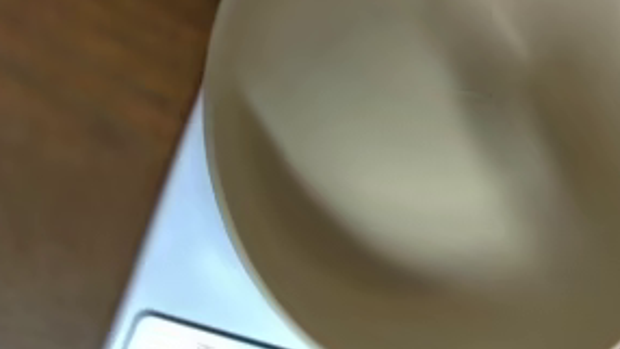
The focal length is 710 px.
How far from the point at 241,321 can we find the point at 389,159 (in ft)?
0.265

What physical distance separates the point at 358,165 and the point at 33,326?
131 millimetres

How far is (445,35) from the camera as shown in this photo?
26.4cm

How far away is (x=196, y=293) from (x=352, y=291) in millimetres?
57

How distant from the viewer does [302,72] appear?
24.8 centimetres

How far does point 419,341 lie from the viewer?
226 millimetres

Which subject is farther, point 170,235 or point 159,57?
point 159,57

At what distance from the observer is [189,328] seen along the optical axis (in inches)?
10.04

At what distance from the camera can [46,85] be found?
0.263 metres

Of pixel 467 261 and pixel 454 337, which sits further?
pixel 467 261

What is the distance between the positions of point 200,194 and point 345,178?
2.07 inches

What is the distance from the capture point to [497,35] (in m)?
0.269

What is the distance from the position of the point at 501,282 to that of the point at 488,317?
0.066 feet

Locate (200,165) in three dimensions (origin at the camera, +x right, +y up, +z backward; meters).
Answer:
(-0.039, 0.003, -0.258)

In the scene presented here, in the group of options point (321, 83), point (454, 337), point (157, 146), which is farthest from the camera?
point (157, 146)

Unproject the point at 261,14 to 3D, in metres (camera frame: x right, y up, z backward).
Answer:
(-0.014, 0.048, -0.217)

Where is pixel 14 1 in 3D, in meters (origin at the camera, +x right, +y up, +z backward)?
(-0.105, 0.062, -0.260)

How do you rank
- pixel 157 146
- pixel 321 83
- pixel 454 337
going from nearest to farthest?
pixel 454 337
pixel 321 83
pixel 157 146

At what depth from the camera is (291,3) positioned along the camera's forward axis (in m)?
0.231

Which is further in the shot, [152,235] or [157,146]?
[157,146]

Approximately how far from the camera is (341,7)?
249 mm

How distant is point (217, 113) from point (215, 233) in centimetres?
8.5

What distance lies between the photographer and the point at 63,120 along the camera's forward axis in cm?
26.4
